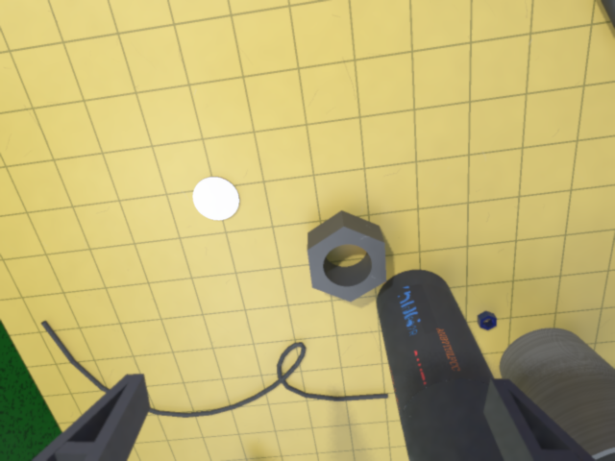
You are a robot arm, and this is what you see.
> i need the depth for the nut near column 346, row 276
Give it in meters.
0.237 m
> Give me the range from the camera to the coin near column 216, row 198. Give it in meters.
0.227 m
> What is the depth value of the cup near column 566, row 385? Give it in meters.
0.218 m
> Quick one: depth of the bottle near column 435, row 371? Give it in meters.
0.177 m
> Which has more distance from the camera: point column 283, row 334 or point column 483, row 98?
point column 283, row 334
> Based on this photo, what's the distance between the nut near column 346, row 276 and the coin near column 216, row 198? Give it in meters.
0.080 m
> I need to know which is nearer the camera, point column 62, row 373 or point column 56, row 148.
point column 56, row 148
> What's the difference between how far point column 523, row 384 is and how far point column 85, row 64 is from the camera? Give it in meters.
0.038 m
